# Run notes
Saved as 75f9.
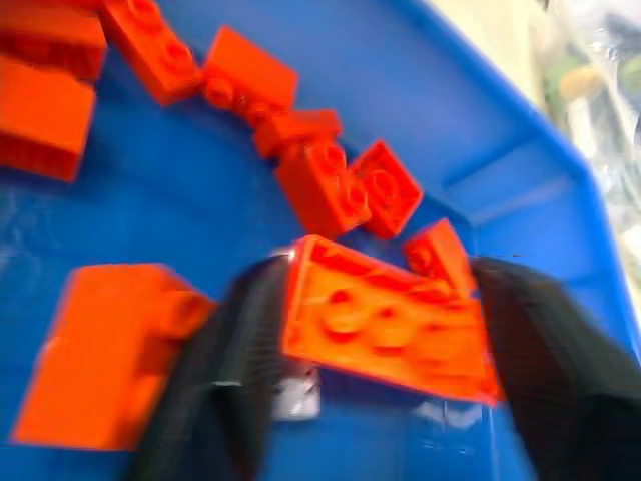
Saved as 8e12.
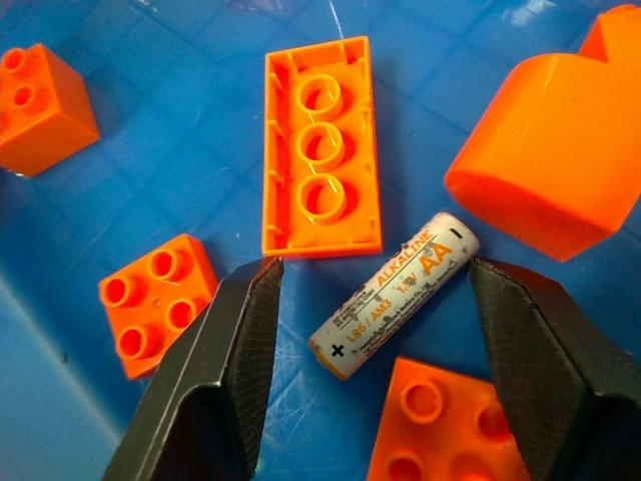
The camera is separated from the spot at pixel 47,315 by 13 centimeters.
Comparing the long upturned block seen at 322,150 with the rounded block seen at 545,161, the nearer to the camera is the rounded block.
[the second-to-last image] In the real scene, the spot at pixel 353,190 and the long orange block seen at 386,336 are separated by 6 centimeters, point to point.
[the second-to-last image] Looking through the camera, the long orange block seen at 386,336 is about 12 centimeters away.
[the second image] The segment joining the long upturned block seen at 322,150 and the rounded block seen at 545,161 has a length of 6 centimeters.
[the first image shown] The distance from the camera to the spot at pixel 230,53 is 14 centimeters.
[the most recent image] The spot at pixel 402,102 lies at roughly 12 centimeters from the camera.
